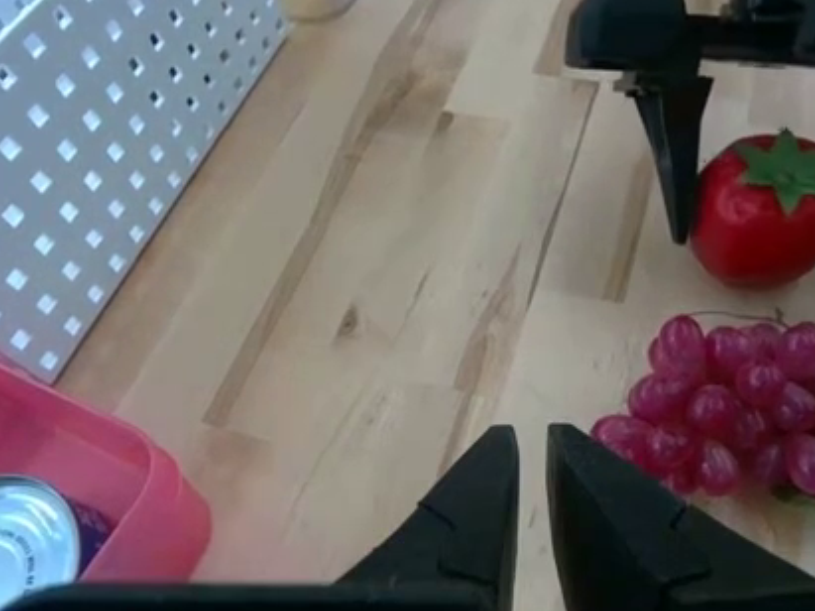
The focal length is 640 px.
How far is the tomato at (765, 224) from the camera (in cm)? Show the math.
Physical size ≈ 6.4 cm
Edges: (757, 286), (777, 136)
Apparent size = √((777 - 757)² + (286 - 136)²) = 151 px
Distance = focal length × physical size / apparent size = 640 × 6.4 / 151 = 27.1 cm
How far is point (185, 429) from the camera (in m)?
0.30
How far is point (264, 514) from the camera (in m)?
0.27
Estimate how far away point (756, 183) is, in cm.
26.3
